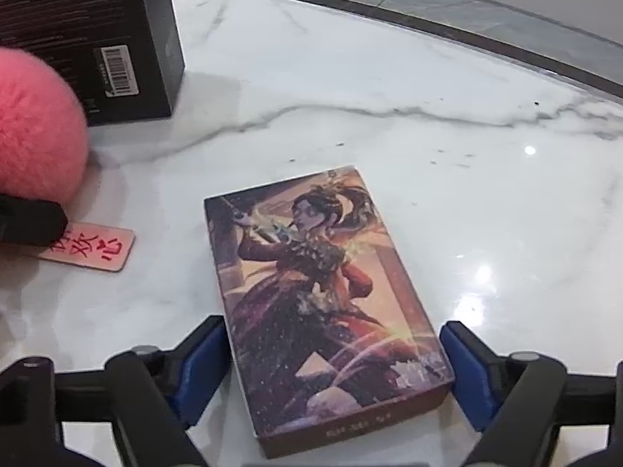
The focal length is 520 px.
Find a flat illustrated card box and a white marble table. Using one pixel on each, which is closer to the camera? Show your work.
Flat illustrated card box: pixel (318, 303), depth ≈ 13.2 cm
White marble table: pixel (414, 104), depth ≈ 25.0 cm
Depths: 13.2 < 25.0
Closer to the camera: flat illustrated card box
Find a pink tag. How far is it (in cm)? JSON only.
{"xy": [90, 246], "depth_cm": 18.9}
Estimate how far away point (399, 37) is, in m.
0.29
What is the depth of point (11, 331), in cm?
16.3
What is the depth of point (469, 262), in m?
0.19
